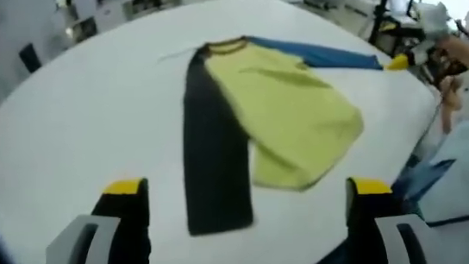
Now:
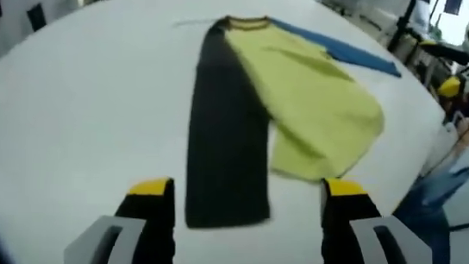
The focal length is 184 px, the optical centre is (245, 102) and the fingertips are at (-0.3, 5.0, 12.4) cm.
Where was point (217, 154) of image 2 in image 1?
[207, 175]
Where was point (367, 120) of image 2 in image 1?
[344, 124]
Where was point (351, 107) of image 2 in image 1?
[326, 115]
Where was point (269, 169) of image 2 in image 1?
[251, 182]
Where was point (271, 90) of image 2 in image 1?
[248, 111]
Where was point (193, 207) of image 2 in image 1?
[192, 219]
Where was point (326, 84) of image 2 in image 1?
[301, 96]
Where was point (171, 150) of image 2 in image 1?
[170, 176]
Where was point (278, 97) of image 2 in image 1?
[255, 117]
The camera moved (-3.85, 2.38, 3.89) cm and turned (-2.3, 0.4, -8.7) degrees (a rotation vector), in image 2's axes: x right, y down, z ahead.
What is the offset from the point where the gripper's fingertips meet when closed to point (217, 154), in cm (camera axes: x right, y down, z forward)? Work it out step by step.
In image 1: (207, 175)
Lens distortion: too large to triangulate
Estimated depth ~ 20.8 cm
Right of the camera ~ -3.3 cm
Down from the camera ~ 6.1 cm
From the fingertips = (right, down, depth) - fingertips = (-3.3, 6.1, 20.8) - (-0.3, 5.0, 12.4) = (-3.0, 1.1, 8.4) cm
Between the fingers? no
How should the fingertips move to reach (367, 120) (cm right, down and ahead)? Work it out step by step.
In image 1: (344, 124)
Lens distortion: too large to triangulate
Estimated depth ~ 26.1 cm
Right of the camera ~ 20.7 cm
Down from the camera ~ 3.0 cm
From the fingertips = (right, down, depth) - fingertips = (20.7, 3.0, 26.1) - (-0.3, 5.0, 12.4) = (21.0, -2.0, 13.7) cm
Between the fingers? no
